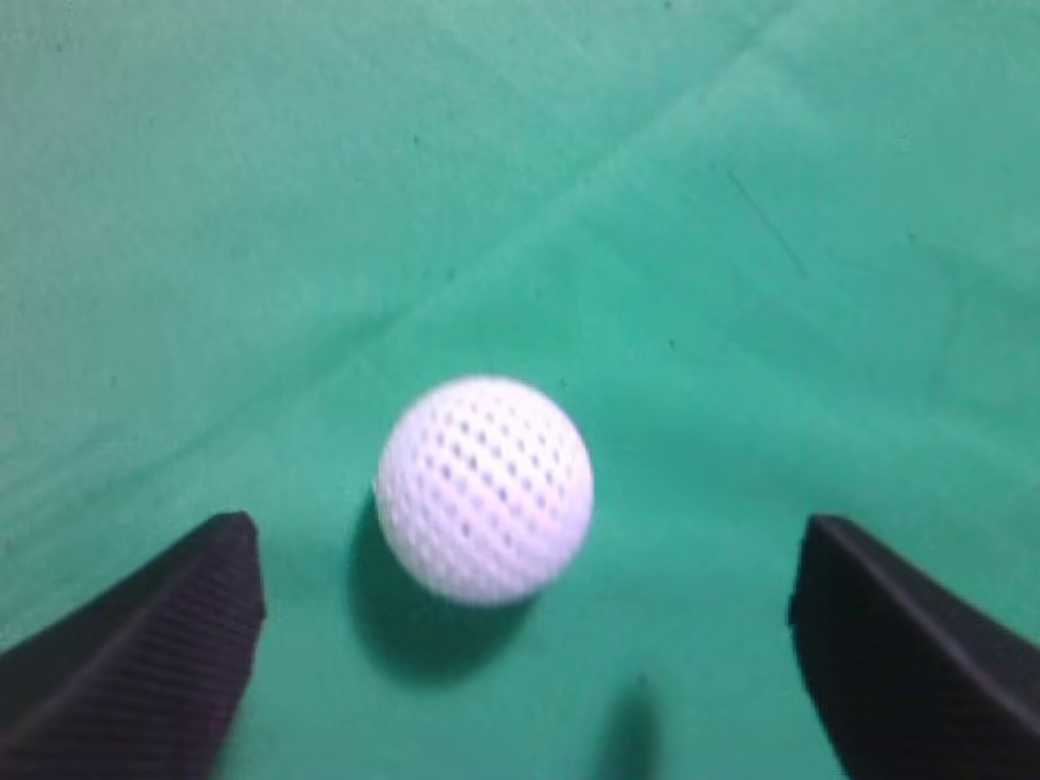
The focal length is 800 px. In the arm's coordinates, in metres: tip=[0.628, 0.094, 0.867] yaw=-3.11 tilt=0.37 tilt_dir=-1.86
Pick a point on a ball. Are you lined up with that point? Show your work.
Ball: at (485, 489)
Going straight down, the gripper lands at: (525, 554)
Gap right in the image ≈ -0.007 m
Gap up in the image ≈ 0.010 m
Image right, in the arm's axes = (cos(yaw), sin(yaw)) = (cos(-3.11), sin(-3.11)) = (-1.000, -0.032)
Image up, in the arm's axes = (-sin(yaw), cos(yaw)) = (0.032, -1.000)
Move = gap right × image right + gap up × image up = -0.007 × (-1.000, -0.032) + 0.010 × (0.032, -1.000) = (0.007, -0.010) m
Goal = tip + move = (0.628, 0.094) + (0.007, -0.010) = (0.635, 0.084) m
Length of the move = √(0.007² + (-0.010)²) = 0.012 m
Lined up (within 0.02 m)? 0.012 < 0.02, so yes
